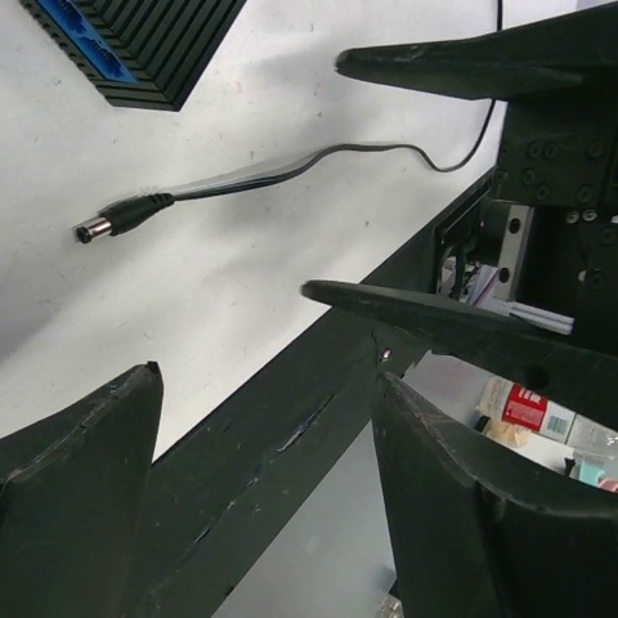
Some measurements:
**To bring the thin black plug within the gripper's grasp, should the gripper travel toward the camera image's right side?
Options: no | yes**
no

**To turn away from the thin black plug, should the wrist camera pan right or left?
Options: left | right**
right

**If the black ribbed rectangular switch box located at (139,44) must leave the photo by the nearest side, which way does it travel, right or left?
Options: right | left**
left

